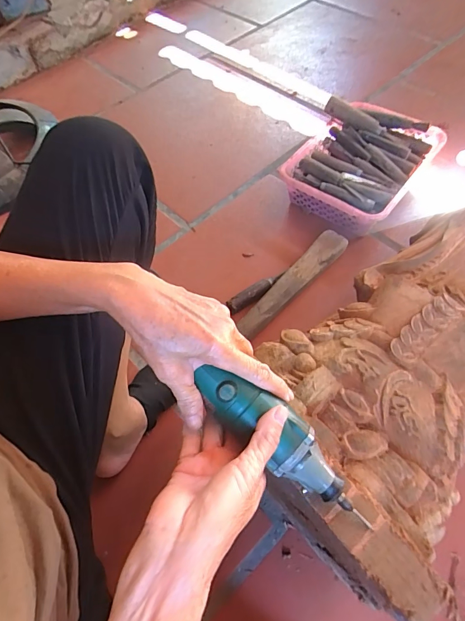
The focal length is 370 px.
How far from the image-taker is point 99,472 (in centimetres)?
52.4

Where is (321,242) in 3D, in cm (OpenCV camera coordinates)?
(17.1, -13.0, 70.9)

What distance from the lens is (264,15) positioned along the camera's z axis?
1306 millimetres

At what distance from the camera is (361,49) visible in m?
1.150

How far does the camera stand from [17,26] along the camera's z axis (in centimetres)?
116.2

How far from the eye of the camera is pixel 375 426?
1.238 feet

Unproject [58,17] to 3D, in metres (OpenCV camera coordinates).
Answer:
(-0.569, -0.957, 1.207)

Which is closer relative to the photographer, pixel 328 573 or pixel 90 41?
pixel 328 573

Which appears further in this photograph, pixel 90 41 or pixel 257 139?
pixel 90 41

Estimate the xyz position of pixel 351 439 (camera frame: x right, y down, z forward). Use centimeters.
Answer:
(11.8, 12.8, 36.6)

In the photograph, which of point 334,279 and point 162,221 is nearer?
point 334,279

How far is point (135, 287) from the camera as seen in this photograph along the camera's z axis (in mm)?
288

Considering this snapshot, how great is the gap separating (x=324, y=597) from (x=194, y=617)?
341 mm

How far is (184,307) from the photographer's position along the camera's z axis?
11.59 inches

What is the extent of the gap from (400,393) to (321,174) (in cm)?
53.2

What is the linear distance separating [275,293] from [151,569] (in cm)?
48.8

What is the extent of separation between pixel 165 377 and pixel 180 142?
824 mm

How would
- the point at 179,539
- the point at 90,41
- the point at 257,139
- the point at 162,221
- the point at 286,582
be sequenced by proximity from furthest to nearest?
the point at 90,41
the point at 257,139
the point at 162,221
the point at 286,582
the point at 179,539

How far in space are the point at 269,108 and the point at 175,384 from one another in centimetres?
97.9

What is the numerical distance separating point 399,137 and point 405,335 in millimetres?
575

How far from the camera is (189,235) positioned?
31.46 inches

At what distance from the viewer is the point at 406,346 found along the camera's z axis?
41.7cm

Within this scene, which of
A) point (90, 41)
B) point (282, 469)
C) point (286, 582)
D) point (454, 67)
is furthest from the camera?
point (90, 41)
